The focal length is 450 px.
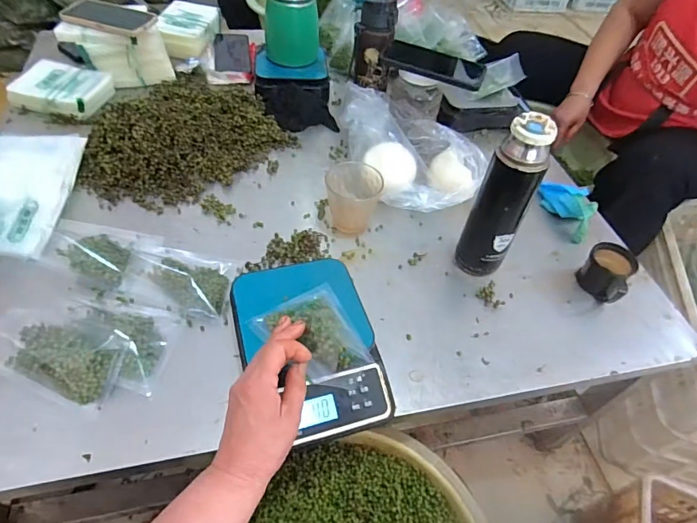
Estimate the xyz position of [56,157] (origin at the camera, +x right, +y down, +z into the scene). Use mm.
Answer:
(-437, -156, 668)

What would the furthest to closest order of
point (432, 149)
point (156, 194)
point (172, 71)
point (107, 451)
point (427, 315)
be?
point (172, 71)
point (432, 149)
point (156, 194)
point (427, 315)
point (107, 451)

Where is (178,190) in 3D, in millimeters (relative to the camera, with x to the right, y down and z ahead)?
(-270, -113, 707)

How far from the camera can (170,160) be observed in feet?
2.335

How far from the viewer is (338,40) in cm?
101.2

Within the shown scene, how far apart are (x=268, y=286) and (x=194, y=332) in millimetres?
110

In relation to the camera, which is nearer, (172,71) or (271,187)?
(271,187)

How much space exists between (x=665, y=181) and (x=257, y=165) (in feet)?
2.585

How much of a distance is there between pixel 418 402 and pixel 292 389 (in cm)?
16.7

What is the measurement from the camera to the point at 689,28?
85.1cm

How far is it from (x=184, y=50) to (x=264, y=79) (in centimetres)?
21.5

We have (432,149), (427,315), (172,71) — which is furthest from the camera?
(172,71)

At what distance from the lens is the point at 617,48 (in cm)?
102.7

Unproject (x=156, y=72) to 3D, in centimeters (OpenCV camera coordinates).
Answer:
(-38.4, -37.9, 89.4)

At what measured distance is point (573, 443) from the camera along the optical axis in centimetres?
95.6

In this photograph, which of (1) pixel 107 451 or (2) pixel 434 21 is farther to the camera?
(2) pixel 434 21

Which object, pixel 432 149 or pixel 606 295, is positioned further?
pixel 432 149

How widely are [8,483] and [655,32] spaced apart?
4.228ft

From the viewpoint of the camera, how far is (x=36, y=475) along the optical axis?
432mm

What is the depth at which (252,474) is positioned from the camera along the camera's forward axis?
0.369 meters

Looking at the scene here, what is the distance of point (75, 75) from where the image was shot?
831 mm

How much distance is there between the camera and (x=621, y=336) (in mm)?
607

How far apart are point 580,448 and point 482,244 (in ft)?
2.045
